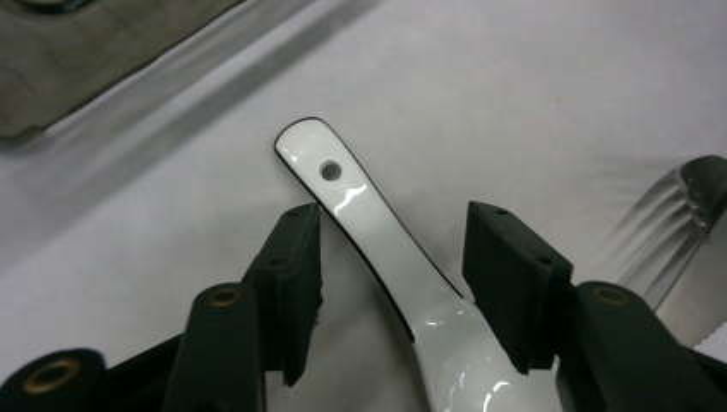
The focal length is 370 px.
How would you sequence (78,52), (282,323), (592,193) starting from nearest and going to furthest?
1. (282,323)
2. (78,52)
3. (592,193)

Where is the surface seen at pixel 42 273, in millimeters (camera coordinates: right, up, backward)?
(-85, -18, -97)

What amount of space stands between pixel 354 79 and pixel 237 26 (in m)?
0.039

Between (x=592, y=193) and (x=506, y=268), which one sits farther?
(x=592, y=193)

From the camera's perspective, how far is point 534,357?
2.68 inches

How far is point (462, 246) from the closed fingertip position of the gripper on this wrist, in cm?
2.3

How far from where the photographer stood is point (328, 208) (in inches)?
4.39

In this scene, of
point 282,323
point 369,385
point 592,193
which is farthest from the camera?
point 592,193

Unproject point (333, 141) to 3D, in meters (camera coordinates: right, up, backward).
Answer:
(-0.009, 0.020, -0.115)

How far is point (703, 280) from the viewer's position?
116 millimetres

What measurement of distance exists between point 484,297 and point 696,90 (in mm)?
135

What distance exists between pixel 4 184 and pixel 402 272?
0.362 feet

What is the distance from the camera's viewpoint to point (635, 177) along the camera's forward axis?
134mm

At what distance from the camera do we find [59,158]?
0.101 metres

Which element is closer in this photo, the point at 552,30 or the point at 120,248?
the point at 120,248

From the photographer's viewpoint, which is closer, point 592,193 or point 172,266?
point 172,266

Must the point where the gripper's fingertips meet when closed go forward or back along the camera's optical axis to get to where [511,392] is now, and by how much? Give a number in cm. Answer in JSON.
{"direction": "back", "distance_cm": 1.7}

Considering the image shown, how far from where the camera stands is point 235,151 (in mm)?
110

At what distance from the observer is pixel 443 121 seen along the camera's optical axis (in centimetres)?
12.3

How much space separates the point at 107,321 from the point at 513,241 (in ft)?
0.340

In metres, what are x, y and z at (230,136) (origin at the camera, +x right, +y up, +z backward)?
(-0.039, 0.021, -0.110)

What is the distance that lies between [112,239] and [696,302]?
17.3 cm

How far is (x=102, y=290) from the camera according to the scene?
0.325 ft

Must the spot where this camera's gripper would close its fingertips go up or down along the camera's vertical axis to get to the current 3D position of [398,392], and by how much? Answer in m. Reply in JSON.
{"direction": "down", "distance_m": 0.047}

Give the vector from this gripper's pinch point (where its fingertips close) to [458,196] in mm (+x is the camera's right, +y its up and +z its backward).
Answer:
(21, 11, -7)

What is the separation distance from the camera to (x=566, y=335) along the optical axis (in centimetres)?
6.3
